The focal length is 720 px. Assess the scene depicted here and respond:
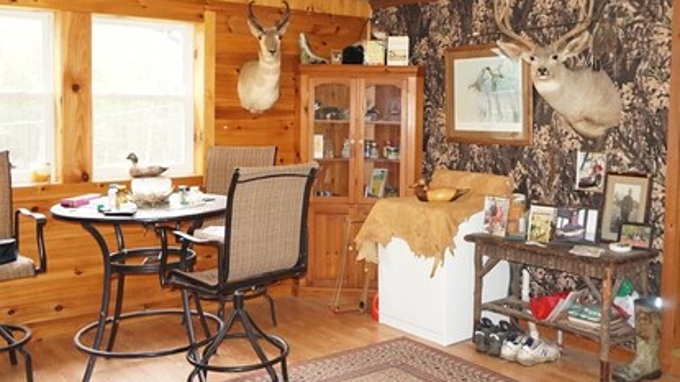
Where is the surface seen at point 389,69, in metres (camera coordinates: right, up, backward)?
(0.37, 0.91, -5.34)

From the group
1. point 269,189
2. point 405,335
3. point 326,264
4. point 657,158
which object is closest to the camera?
point 269,189

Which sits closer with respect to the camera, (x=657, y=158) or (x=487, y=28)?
(x=657, y=158)

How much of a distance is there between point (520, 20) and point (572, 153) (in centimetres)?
98

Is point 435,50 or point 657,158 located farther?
point 435,50

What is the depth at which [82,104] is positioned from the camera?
15.6ft

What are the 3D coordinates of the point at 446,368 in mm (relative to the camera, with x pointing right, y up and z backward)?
(593, -979, -3997)

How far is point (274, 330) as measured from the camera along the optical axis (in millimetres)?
4766

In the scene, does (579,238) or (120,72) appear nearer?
(579,238)

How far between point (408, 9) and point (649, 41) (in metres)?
2.17

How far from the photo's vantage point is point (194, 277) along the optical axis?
11.2 ft

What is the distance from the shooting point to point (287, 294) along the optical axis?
18.6 feet

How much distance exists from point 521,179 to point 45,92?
312 cm

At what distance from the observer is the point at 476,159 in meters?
5.08

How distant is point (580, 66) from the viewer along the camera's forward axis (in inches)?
168

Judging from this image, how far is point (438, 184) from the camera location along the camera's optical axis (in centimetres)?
517

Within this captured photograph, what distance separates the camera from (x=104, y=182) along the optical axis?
16.0 ft

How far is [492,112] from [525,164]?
455mm

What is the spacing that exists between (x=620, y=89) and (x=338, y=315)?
242 cm

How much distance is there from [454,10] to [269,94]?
4.90ft

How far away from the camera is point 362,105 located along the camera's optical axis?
542 centimetres

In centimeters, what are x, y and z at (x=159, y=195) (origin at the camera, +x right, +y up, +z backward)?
(-91, -2, -376)

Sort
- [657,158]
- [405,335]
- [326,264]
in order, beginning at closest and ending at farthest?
1. [657,158]
2. [405,335]
3. [326,264]
